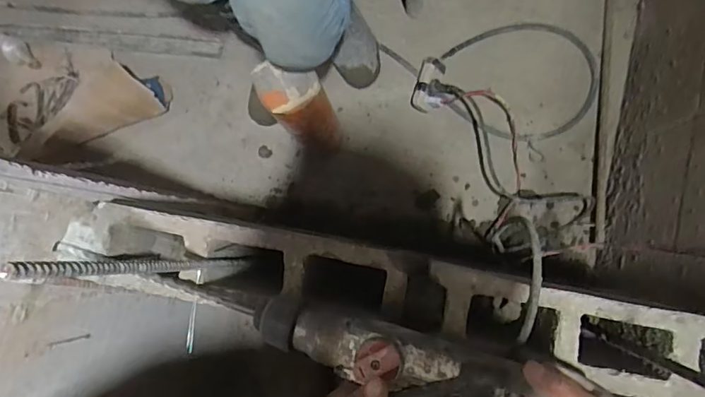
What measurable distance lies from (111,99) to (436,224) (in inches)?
33.26

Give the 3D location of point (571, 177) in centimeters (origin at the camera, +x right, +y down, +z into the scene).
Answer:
(50.7, -4.8, 114.6)

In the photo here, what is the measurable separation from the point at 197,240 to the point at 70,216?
0.160 metres

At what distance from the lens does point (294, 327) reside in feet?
1.541

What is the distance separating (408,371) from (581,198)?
85.9cm

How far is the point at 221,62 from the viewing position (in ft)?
4.276

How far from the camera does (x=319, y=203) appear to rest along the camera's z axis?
1.213 m

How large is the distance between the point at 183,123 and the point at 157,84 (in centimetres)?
13.3

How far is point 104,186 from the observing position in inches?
24.93

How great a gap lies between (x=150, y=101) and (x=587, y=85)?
1.059 meters

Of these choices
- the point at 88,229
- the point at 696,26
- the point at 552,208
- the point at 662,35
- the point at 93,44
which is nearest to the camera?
the point at 88,229

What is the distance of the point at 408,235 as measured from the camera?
116.1 centimetres

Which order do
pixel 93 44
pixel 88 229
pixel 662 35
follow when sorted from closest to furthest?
pixel 88 229 < pixel 662 35 < pixel 93 44

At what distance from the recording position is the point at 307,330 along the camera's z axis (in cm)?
46.5

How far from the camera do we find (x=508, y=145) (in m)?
1.175

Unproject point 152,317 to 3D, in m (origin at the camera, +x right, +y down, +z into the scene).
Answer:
(-0.318, 0.190, 0.791)

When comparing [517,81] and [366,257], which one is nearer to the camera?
[366,257]

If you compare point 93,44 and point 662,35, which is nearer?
point 662,35

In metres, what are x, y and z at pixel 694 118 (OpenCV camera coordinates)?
(0.557, -0.130, 0.807)

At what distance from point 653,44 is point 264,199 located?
3.032 feet

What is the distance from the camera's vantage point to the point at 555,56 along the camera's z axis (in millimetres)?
1183

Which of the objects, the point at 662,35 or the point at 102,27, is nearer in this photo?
the point at 662,35

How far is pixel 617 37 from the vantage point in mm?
1143
